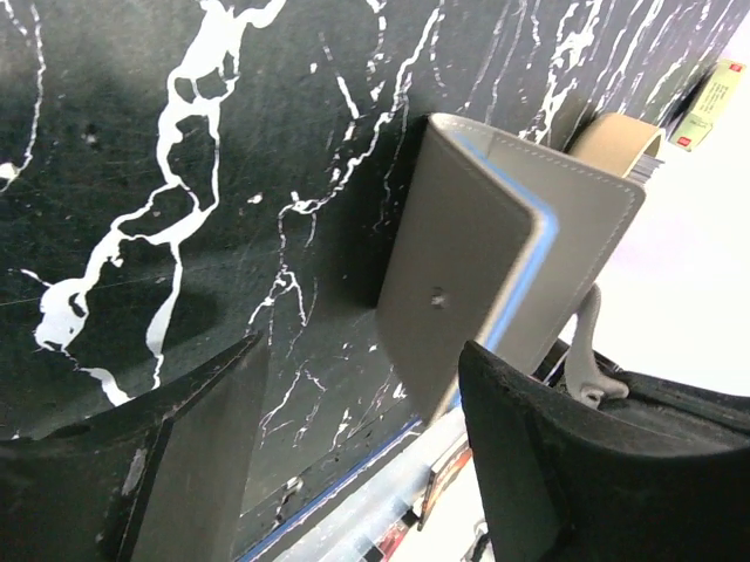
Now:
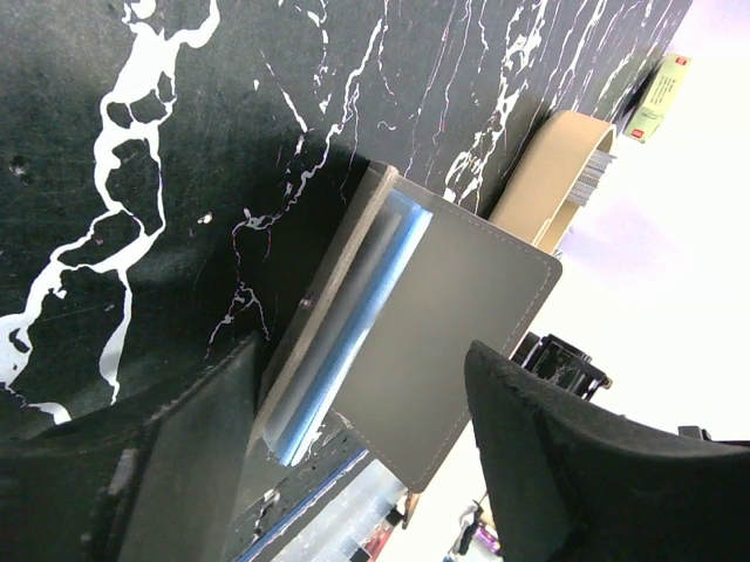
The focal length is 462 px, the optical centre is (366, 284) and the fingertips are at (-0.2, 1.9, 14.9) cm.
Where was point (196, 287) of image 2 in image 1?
[241, 266]
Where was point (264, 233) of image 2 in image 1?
[309, 218]
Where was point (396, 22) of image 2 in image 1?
[452, 12]
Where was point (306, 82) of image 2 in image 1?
[360, 68]
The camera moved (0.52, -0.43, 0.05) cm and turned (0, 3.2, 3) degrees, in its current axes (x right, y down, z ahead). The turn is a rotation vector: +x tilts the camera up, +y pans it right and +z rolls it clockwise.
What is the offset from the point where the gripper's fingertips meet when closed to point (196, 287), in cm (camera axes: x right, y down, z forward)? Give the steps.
Same point in image 1: (241, 266)
Lens distortion: small, but there's too little parallax to triangulate reliably
Estimated depth ≈ 14.3 cm
Right of the camera = (x − centre x) × depth ÷ focal length = (196 − 366) × 14.3 ÷ 462 = -5.3 cm
Down from the camera = (y − centre y) × depth ÷ focal length = (287 − 284) × 14.3 ÷ 462 = 0.1 cm
Offset = (right, down, depth) − fingertips = (-5.3, 0.1, 14.3) − (-0.2, 1.9, 14.9) = (-5.1, -1.8, -0.6) cm
Would the fingertips close on that exact spot? no
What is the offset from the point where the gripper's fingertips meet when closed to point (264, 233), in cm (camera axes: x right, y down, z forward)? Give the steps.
Same point in image 1: (309, 218)
Lens distortion: small
Corrected for the turn = (309, 218) rotated by (0, -3.2, -3) degrees = (279, 221)
Disparity in x = 279 − 264 = 15 px
Pixels from centre = 279 − 366 = -87 px
Depth = (focal length × move right − pixels from centre × move ahead) ÷ disparity = (462 × 0.52 − (-87) × 0.05) ÷ 15 = (240.24 − (-4.35)) ÷ 15 = 244.59 ÷ 15 = 16.3 cm
Right of the camera = (x − centre x) × depth ÷ focal length = (264 − 366) × 16.3 ÷ 462 = -3.6 cm
Down from the camera = (y − centre y) × depth ÷ focal length = (233 − 284) × 16.3 ÷ 462 = -1.8 cm
Offset = (right, down, depth) − fingertips = (-3.6, -1.8, 16.3) − (-0.2, 1.9, 14.9) = (-3.4, -3.7, 1.4) cm
Would the fingertips close on that exact spot? no
